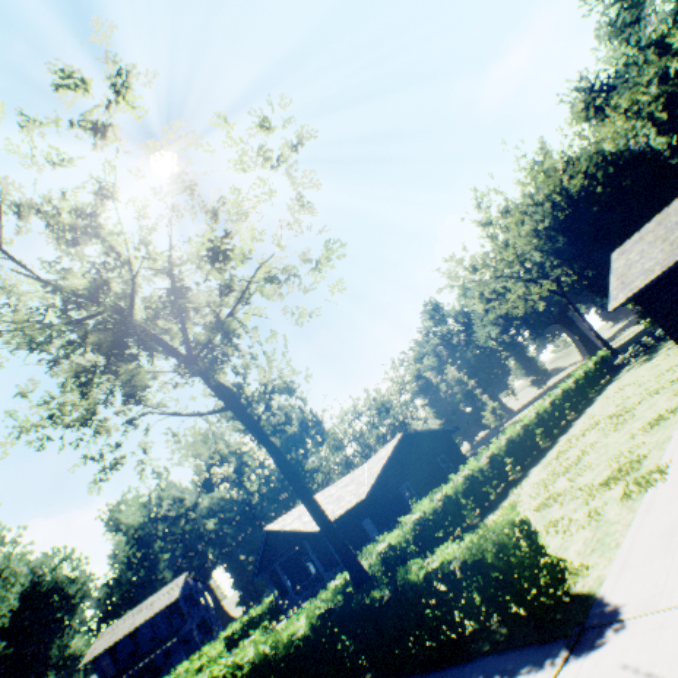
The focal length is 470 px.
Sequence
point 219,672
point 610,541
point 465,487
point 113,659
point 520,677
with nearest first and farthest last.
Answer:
point 520,677 < point 610,541 < point 219,672 < point 465,487 < point 113,659

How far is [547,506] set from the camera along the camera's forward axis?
17.7 metres

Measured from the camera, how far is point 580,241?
141ft

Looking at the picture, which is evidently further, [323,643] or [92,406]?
[92,406]

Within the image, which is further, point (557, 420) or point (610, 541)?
point (557, 420)

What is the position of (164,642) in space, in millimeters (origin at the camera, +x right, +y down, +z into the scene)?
(-18303, 32096, 51413)

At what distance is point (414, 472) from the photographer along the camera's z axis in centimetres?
3511

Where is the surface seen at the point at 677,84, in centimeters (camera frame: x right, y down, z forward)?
(3193, -2403, 4174)

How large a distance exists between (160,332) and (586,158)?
40021 mm

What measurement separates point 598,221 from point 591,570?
38.6 m

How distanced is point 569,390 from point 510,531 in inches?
1318

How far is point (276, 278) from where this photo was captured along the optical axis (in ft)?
61.4

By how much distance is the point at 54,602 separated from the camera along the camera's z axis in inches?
2669

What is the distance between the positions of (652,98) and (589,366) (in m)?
27.7

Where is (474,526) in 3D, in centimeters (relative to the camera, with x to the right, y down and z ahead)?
(699, 959, 2376)

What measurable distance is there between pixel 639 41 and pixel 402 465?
163 feet

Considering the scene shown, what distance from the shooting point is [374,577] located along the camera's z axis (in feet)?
48.1

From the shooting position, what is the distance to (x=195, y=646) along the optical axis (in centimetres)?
5333

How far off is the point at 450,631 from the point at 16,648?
70012mm

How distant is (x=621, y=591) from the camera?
28.9 feet

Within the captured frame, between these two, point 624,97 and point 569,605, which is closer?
point 569,605

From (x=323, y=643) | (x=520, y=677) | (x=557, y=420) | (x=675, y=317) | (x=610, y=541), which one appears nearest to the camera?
(x=520, y=677)

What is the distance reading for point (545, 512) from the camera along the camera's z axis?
1723 centimetres
